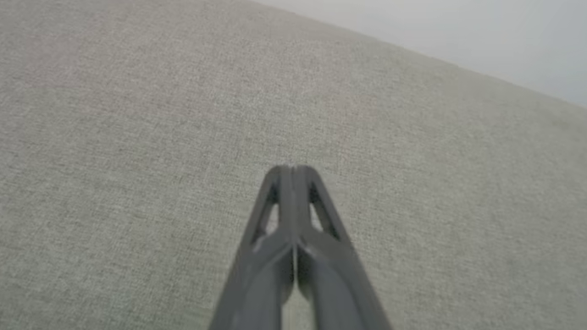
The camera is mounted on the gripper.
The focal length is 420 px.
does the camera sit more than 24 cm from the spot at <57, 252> No
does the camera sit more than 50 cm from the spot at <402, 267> No
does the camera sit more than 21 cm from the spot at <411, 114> Yes
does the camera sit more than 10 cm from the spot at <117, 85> Yes
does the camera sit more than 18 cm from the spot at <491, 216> Yes
